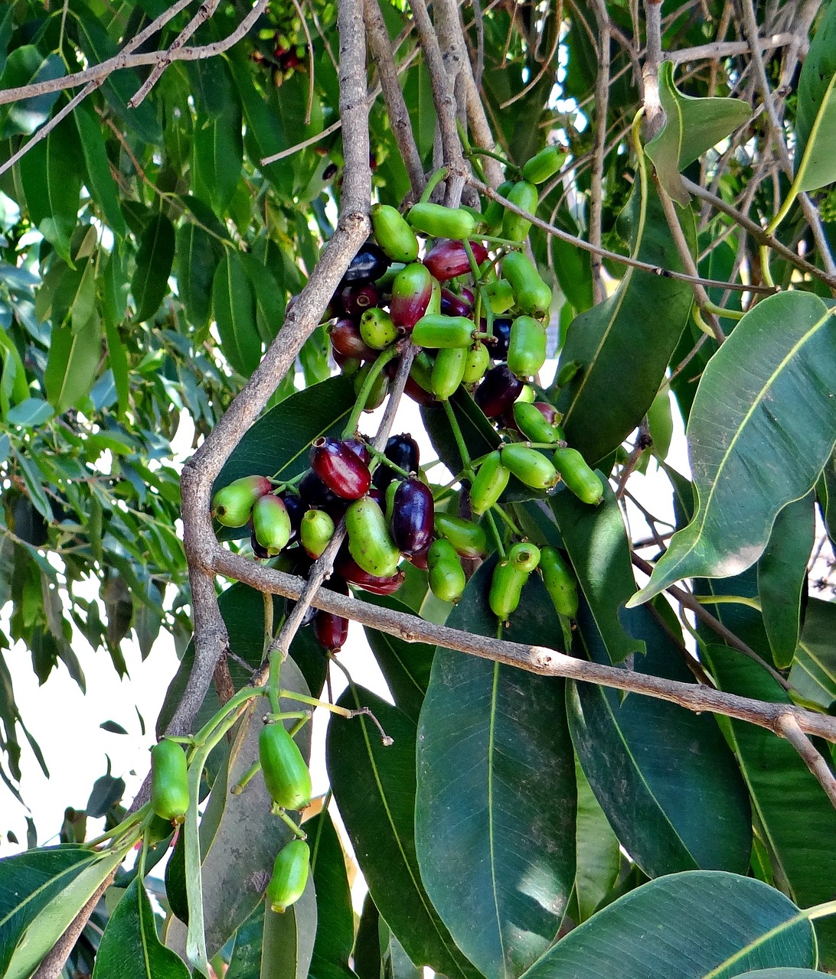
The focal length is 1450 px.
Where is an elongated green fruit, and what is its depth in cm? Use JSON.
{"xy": [283, 768], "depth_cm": 39.8}
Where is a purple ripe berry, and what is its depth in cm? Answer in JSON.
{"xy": [413, 517], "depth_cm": 45.4}
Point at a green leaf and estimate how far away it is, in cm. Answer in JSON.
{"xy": [626, 336], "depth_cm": 50.4}
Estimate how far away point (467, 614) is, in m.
0.50
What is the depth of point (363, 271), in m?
0.49
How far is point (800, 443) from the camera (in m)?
0.44
